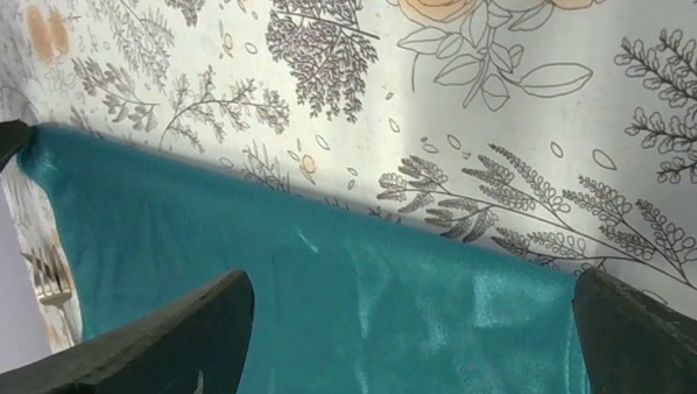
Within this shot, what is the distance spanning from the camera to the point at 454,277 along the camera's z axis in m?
0.19

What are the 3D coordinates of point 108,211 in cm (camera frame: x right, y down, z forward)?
(-16.5, 1.1, 43.0)

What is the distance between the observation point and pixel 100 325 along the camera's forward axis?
538 mm

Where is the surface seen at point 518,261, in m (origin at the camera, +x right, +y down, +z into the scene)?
(0.050, 0.019, 0.168)

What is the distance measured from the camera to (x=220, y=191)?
295 mm

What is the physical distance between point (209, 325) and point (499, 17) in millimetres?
103

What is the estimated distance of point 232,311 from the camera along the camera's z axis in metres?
0.14

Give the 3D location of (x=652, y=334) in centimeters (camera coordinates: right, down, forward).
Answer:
(5.1, 2.3, 9.4)

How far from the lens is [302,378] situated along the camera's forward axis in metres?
0.29

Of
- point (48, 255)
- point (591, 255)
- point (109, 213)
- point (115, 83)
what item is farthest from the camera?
point (48, 255)

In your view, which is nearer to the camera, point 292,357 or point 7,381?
point 7,381

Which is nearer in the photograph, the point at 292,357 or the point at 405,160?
the point at 405,160

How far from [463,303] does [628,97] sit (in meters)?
0.09

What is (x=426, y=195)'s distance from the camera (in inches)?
7.49

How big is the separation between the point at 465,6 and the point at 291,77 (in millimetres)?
87

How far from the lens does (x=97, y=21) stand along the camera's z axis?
0.35 metres

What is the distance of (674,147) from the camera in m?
0.13

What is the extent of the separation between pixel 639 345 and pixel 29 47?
1.550 ft

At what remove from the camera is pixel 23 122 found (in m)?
0.49

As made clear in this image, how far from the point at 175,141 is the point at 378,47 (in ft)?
0.54

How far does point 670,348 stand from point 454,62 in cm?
10.3

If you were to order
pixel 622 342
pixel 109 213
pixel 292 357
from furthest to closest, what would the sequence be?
1. pixel 109 213
2. pixel 292 357
3. pixel 622 342

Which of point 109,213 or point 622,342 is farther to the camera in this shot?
point 109,213
